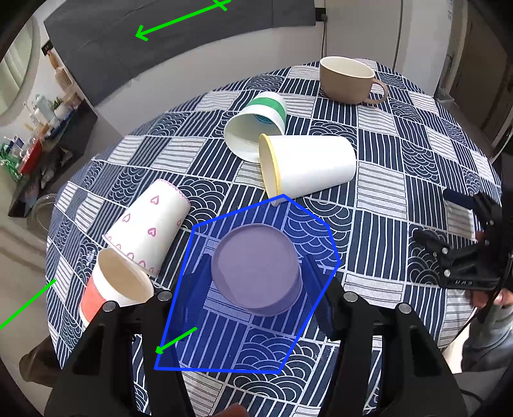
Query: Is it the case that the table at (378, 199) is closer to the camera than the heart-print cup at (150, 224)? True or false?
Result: False.
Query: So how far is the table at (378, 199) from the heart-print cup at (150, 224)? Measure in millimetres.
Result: 256
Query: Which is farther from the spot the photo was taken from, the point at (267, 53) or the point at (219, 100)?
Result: point at (267, 53)
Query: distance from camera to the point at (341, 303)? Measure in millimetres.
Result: 70
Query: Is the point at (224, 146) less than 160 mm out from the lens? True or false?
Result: False.
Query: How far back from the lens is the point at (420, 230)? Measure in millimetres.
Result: 164
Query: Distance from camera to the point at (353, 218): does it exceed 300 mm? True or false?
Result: False.
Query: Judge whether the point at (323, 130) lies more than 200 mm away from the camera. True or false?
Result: True.
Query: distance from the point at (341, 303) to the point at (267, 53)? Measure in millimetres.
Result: 1059
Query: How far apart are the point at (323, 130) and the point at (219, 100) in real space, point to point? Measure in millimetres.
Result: 213
